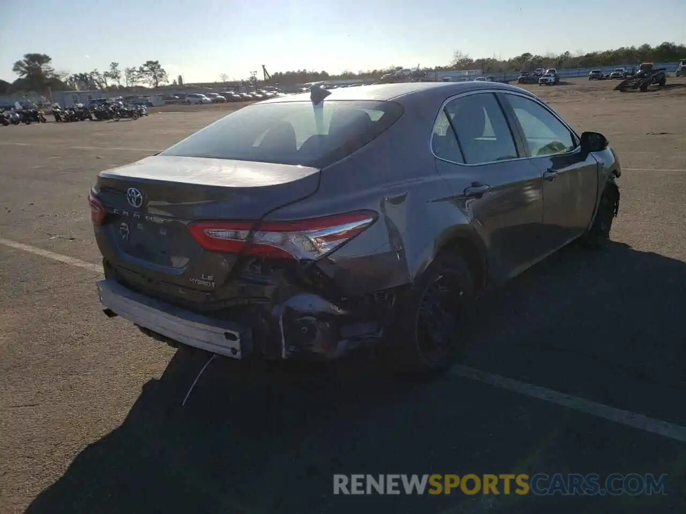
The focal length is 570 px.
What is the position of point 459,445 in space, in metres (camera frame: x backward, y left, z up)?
(-2.80, -0.57, -0.93)

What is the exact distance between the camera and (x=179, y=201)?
278cm

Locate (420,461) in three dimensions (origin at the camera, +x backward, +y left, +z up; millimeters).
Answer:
(-2699, -366, -966)

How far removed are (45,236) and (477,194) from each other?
5.98 m

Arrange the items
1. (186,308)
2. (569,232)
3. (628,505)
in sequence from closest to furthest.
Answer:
(628,505), (186,308), (569,232)

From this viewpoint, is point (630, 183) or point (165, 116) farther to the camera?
point (165, 116)

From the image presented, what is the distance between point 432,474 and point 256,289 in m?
1.17

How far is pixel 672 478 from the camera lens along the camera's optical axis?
2514 mm

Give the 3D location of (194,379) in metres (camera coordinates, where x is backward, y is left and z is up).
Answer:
(-3.56, 0.93, -0.76)

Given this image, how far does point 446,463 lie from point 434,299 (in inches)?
38.4

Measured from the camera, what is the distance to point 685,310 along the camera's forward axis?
4.18m

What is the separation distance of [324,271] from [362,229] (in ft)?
0.94

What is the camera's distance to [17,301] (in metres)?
4.99

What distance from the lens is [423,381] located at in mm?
3346

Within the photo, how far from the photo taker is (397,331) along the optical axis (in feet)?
9.80

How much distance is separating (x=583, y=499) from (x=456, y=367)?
1.20 metres

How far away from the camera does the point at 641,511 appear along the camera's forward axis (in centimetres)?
236

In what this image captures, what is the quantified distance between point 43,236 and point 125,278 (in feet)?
15.8

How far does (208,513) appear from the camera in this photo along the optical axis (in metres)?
2.44

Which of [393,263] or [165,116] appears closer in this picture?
[393,263]

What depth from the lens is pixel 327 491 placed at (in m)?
2.55

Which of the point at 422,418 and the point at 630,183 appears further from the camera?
the point at 630,183

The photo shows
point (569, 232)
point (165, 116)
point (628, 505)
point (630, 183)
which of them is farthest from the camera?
point (165, 116)
